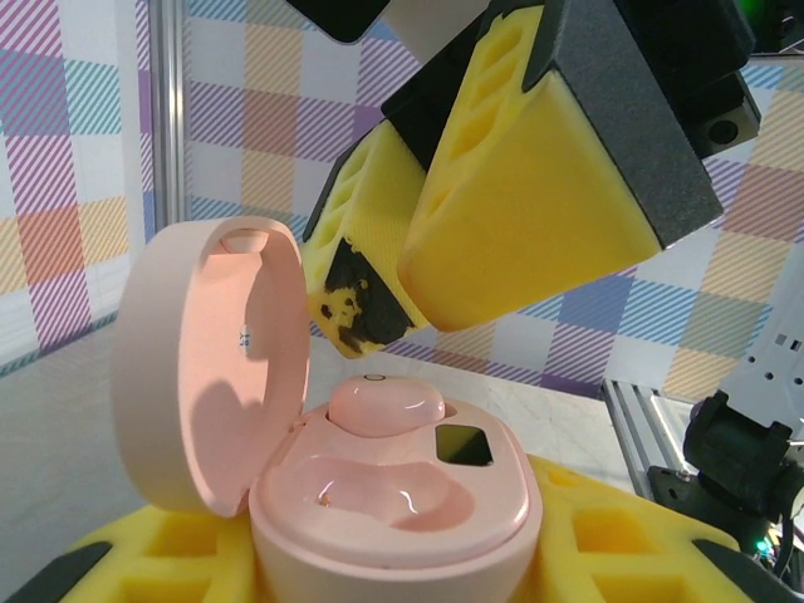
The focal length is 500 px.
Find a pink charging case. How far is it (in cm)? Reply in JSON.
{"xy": [361, 518], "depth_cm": 5.6}
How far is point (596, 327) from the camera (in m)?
0.737
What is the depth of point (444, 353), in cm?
80.5
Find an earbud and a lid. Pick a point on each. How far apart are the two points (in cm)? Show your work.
Earbud: pixel (369, 405), depth ~ 8.0 cm
Lid: pixel (202, 288), depth ~ 5.7 cm
Offset in the image plane ~ 2.6 cm
Depth offset = 8.0 - 5.7 = 2.3 cm
Distance = sqrt(offset in the image plane**2 + depth offset**2) = sqrt(2.6**2 + 2.3**2) = 3.5 cm
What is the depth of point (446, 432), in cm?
7.9
